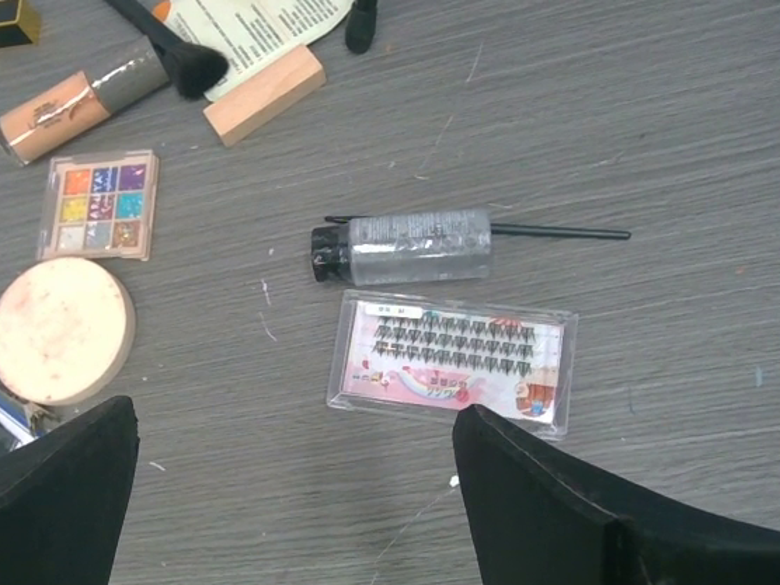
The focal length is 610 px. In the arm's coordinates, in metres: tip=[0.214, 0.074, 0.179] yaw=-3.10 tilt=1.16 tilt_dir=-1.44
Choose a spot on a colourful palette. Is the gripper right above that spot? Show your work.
Colourful palette: pixel (100, 202)
Where the gripper would land: (368, 470)
Gap right in the image ≈ -0.160 m
Gap up in the image ≈ 0.167 m
Image right, in the arm's axes = (cos(yaw), sin(yaw)) = (cos(-3.10), sin(-3.10)) = (-0.999, -0.042)
Image up, in the arm's axes = (-sin(yaw), cos(yaw)) = (0.042, -0.999)
Move = gap right * image right + gap up * image up = -0.160 * (-0.999, -0.042) + 0.167 * (0.042, -0.999) = (0.167, -0.160) m
New position = tip + move = (0.214, 0.074) + (0.167, -0.160) = (0.381, -0.086) m
Length of the move = sqrt(0.167^2 + (-0.160)^2) = 0.231 m
Lined up (within 0.02 m)? 0.231 >= 0.02, so no
